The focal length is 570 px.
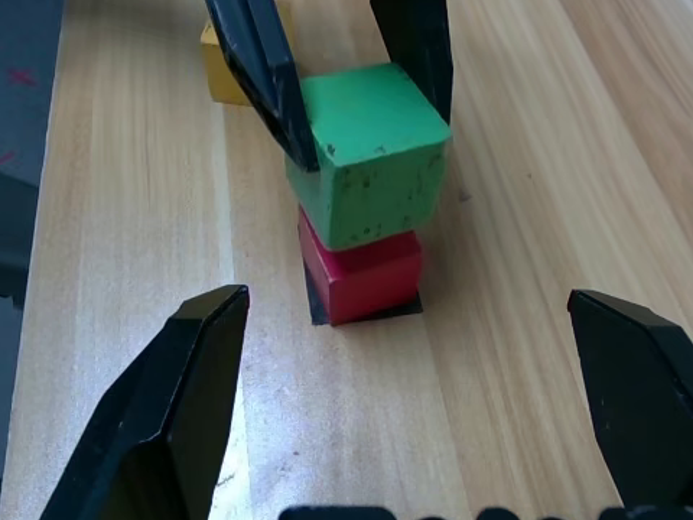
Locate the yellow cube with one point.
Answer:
(218, 67)

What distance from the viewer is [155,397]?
0.086m

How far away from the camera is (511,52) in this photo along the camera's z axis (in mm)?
345

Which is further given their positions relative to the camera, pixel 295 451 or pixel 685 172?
pixel 685 172

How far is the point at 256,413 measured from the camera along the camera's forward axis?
22.9 centimetres

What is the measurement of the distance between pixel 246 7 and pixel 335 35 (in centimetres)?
19.4

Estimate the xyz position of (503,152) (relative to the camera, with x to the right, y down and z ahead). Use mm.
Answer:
(83, -57, 303)

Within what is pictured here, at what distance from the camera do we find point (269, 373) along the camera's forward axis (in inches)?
9.37

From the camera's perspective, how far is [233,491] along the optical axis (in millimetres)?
213

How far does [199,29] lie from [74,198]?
0.137 m

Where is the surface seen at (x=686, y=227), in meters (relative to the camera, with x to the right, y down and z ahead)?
(0.166, -0.016, 0.272)

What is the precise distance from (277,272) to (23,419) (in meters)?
0.118

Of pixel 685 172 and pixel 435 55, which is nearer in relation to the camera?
pixel 435 55

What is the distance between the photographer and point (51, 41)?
58.80 inches

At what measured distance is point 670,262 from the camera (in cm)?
26.1

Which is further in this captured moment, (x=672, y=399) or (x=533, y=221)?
(x=533, y=221)

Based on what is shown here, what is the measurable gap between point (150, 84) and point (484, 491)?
274 mm

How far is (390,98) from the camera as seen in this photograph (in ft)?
0.626
